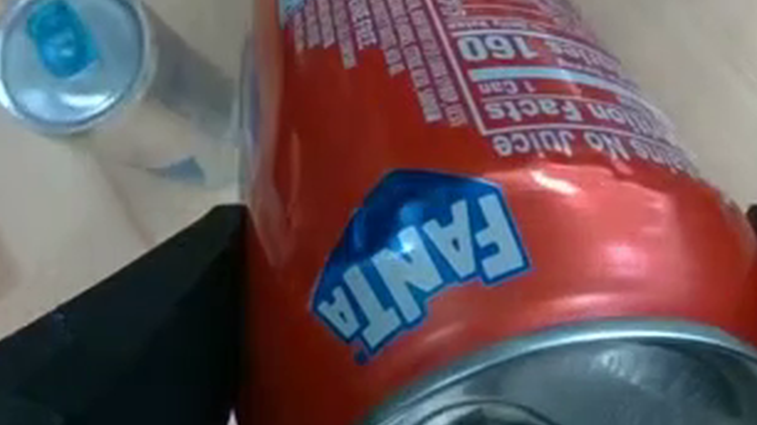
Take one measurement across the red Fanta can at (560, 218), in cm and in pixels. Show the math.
Actual size ≈ 5.3 cm
Edge pixels: (253, 218), (743, 218)
Size in the image = 743 - 253 = 490 px
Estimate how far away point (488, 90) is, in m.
0.085
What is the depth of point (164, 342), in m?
0.074
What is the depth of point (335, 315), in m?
0.074
